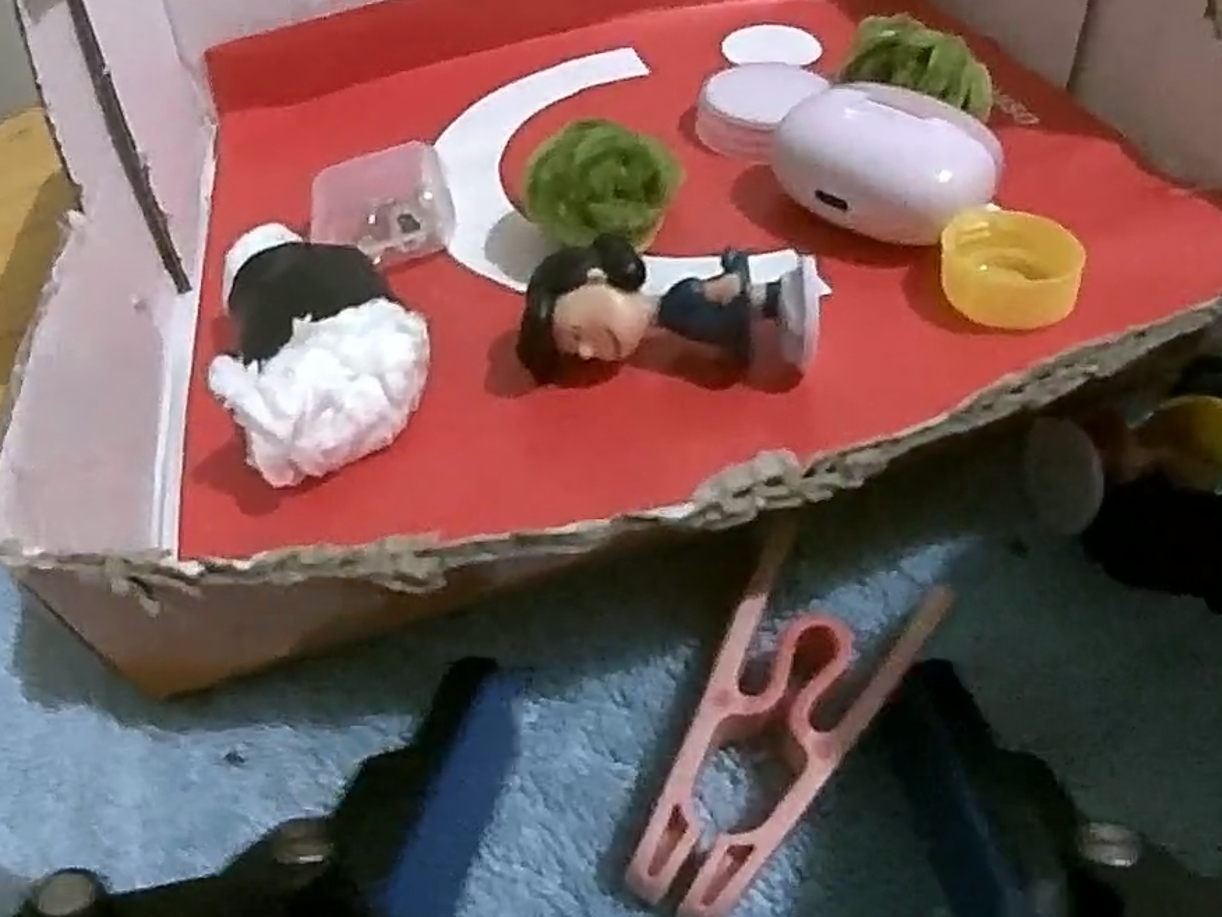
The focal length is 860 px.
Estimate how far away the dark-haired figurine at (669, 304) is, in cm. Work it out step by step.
Actual size ≈ 5.1 cm
Edges: (523, 311), (820, 298)
Size in the image = √((820 − 523)² + (311 − 298)²) = 297 px
Distance = focal length × actual size / size in the image = 860 × 5.1 / 297 = 14.8 cm
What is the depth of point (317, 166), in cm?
21.5
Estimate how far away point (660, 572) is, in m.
0.14
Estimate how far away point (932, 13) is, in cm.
27.8
